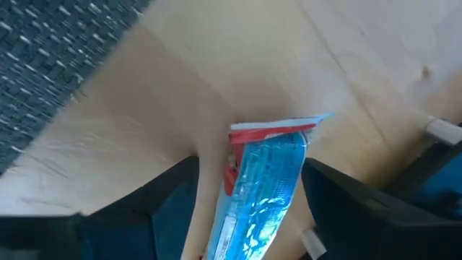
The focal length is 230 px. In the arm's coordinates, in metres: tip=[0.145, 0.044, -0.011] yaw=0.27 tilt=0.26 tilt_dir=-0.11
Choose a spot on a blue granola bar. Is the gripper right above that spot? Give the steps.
Blue granola bar: at (266, 189)
Spot straight below the gripper: (253, 170)
Error right in the image ≈ 0.003 m
Error up in the image ≈ -0.004 m
Image right, in the arm's axes = (cos(yaw), sin(yaw)) = (cos(0.27), sin(0.27)) = (0.964, 0.267)
Image up, in the arm's axes = (-sin(yaw), cos(yaw)) = (-0.267, 0.964)
Move = error right × image right + error up × image up = 0.003 × (0.964, 0.267) + (-0.004) × (-0.267, 0.964) = (0.004, -0.003) m
Goal = tip + move = (0.145, 0.044) + (0.004, -0.003) = (0.149, 0.041) m
Distance to move = √(0.004² + (-0.003)²) = 0.005 m
Lined up (within 0.02 m)? 0.005 < 0.02, so yes
